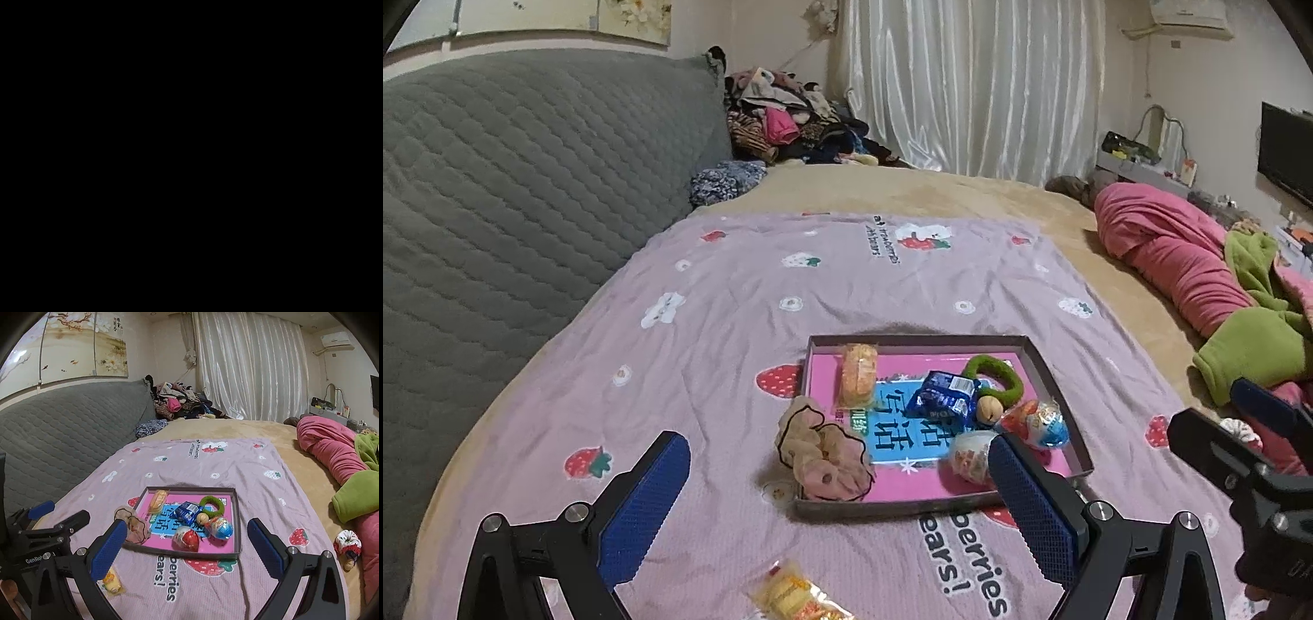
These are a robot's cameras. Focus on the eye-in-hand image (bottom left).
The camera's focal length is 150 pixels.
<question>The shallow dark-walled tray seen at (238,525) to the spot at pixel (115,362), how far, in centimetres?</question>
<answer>I'd say 182.2 centimetres.</answer>
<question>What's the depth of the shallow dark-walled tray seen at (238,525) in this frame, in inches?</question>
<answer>Its depth is about 13.4 inches.</answer>
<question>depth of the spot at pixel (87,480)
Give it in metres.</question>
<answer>Maybe 0.606 metres.</answer>
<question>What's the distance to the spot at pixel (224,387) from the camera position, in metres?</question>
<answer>I'd say 2.013 metres.</answer>
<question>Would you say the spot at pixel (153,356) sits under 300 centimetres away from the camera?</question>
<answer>yes</answer>
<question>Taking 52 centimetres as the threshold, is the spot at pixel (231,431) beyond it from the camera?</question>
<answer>yes</answer>
